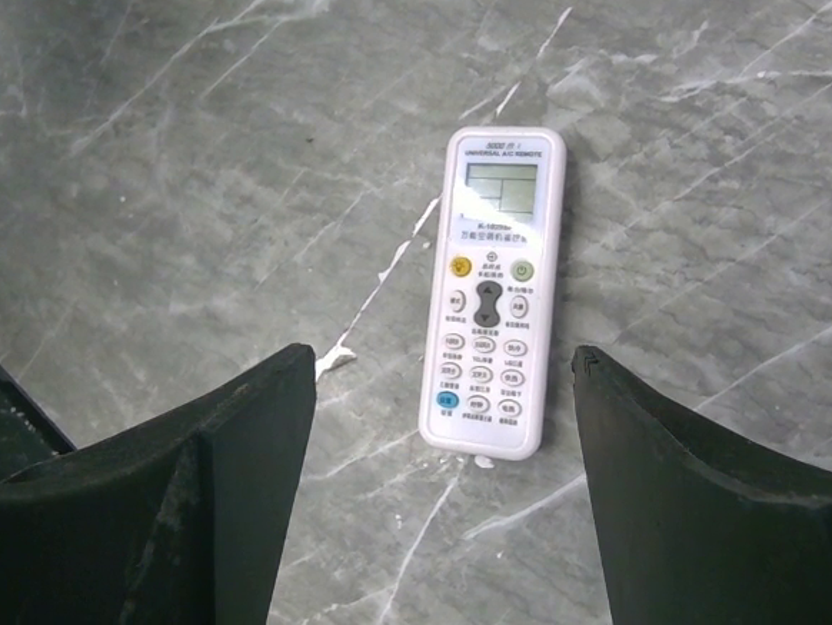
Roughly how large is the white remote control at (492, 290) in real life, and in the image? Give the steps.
Real size ≈ 13.0 cm
Opposite edges: (477, 453), (509, 128)
Size in the image = √((509 − 477)² + (453 − 128)²) = 327 px
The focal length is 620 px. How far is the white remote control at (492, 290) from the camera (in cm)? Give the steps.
Depth = focal length × real size ÷ size in the image = 620 × 13.0 ÷ 327 = 24.6 cm
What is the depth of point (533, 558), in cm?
25.2
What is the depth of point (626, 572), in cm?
9.9
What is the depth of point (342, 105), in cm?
29.8
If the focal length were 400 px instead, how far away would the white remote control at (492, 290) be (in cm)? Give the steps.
Depth = focal length × real size ÷ size in the image = 400 × 13.0 ÷ 327 = 15.9 cm
